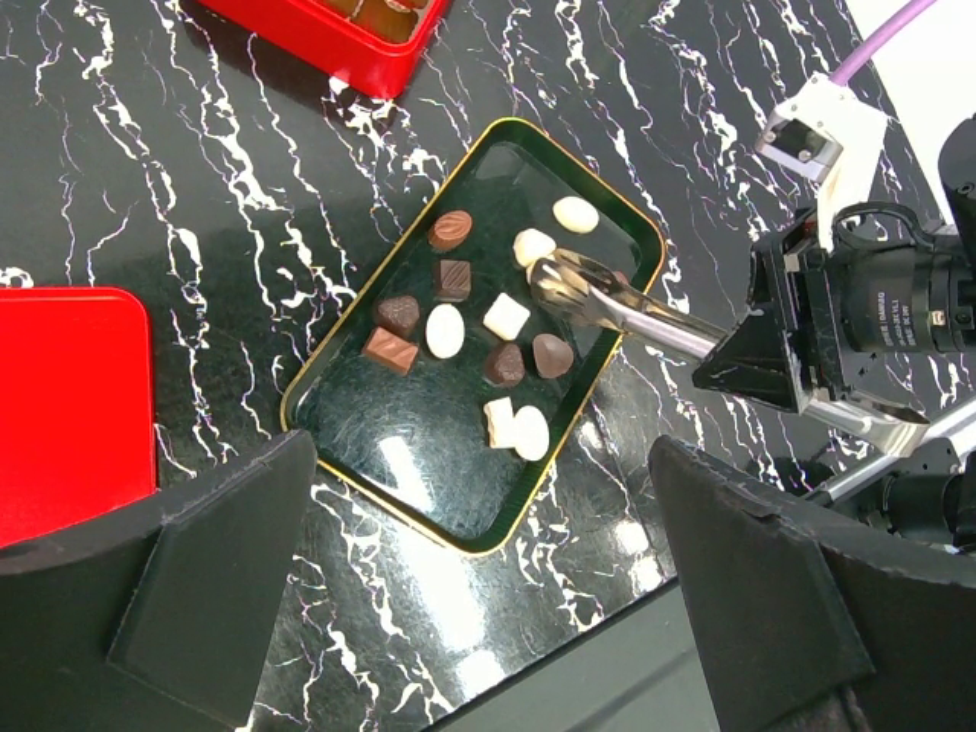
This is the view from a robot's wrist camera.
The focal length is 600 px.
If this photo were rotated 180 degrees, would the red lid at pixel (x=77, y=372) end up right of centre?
yes

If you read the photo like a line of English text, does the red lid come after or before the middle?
before

